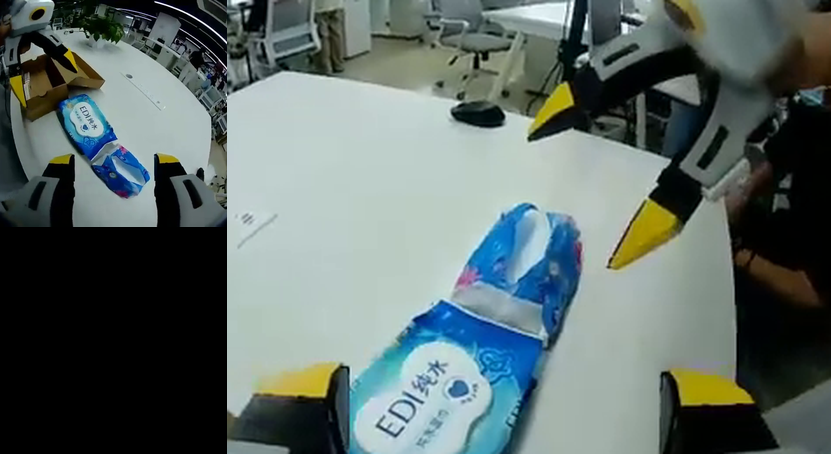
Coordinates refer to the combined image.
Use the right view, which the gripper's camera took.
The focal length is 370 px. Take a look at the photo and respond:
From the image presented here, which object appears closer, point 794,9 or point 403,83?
point 794,9

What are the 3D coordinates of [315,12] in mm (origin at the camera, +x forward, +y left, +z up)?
(2311, 1768, 1762)

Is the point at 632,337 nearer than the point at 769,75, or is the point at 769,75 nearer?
the point at 769,75

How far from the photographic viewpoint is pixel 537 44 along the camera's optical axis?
2.51m

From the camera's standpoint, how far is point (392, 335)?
0.31 meters

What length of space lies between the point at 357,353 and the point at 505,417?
0.487ft

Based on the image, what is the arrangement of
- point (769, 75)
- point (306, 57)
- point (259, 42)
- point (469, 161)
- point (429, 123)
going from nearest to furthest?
1. point (769, 75)
2. point (469, 161)
3. point (429, 123)
4. point (259, 42)
5. point (306, 57)

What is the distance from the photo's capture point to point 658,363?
12.58 inches

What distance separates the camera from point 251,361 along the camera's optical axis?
0.825 ft

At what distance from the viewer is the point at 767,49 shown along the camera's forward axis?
13.0cm

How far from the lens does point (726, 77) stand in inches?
6.50

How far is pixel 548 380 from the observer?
0.976ft

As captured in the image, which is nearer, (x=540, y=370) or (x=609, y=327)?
(x=540, y=370)

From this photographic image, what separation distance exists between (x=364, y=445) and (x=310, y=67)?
11.225ft

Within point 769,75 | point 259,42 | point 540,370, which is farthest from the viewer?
point 259,42

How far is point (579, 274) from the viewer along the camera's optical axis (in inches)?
15.75

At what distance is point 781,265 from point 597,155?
51.2 centimetres

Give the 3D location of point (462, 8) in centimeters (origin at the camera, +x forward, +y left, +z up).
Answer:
(260.2, 52.7, 178.5)

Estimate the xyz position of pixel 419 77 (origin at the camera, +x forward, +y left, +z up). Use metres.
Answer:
(2.915, 0.935, 1.285)

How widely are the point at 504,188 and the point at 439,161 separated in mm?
115

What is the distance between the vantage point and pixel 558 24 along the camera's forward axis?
1.75 meters

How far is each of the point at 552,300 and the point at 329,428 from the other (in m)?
0.26

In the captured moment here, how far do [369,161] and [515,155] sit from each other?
0.23 meters
